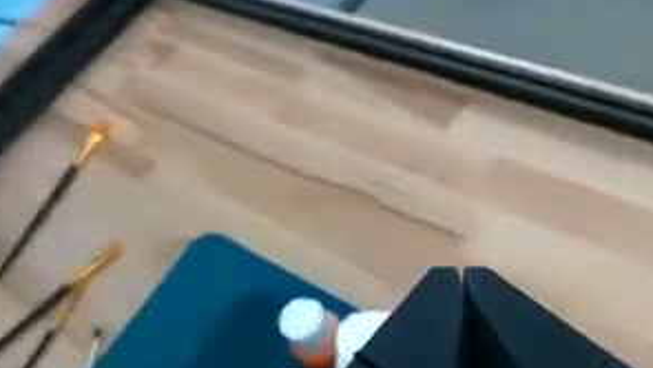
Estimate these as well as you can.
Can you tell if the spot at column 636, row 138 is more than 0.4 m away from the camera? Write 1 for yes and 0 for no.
1

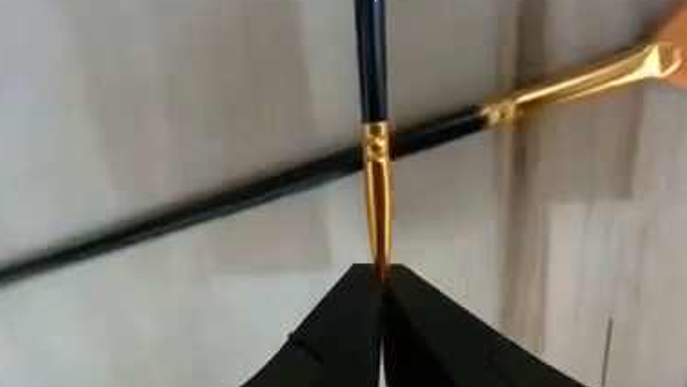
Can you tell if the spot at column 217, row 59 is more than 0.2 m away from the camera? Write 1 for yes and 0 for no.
0

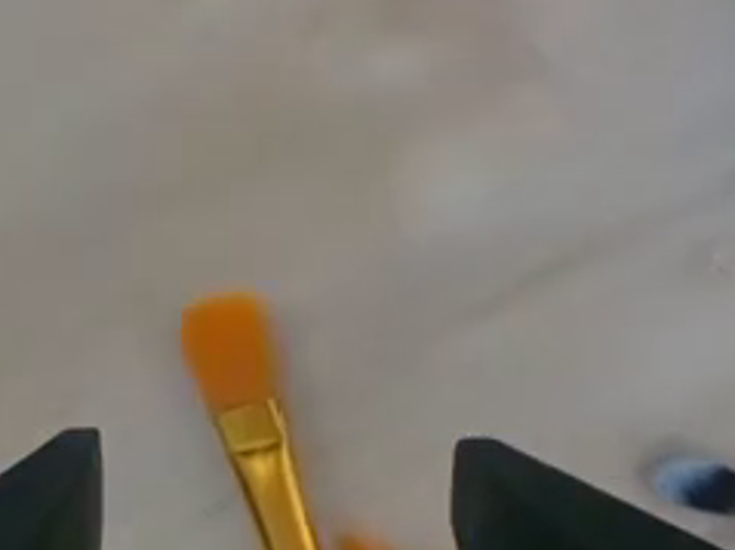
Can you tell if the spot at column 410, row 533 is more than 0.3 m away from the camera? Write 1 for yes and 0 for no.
0

